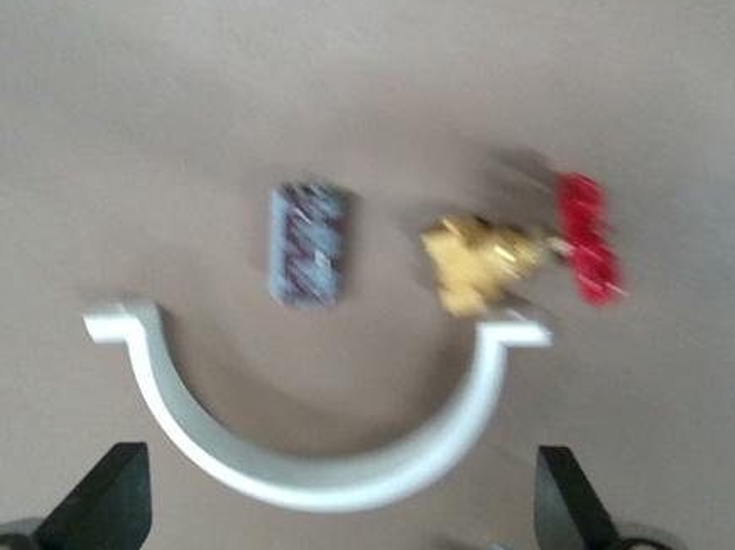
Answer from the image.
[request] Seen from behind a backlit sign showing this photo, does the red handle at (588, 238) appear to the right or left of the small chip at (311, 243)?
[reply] left
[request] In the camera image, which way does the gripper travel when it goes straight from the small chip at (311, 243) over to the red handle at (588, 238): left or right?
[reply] right
